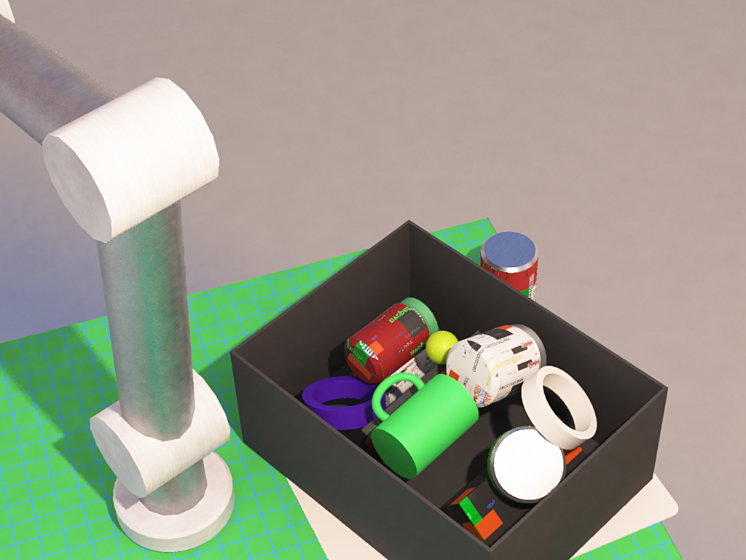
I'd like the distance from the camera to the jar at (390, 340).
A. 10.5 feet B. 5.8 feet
B.

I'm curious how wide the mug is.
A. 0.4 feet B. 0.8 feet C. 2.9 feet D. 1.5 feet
A.

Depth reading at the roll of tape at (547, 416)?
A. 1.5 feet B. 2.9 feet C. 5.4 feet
C.

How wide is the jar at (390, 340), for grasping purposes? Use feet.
0.2 feet

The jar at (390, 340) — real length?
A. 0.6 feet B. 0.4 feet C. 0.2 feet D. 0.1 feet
B.

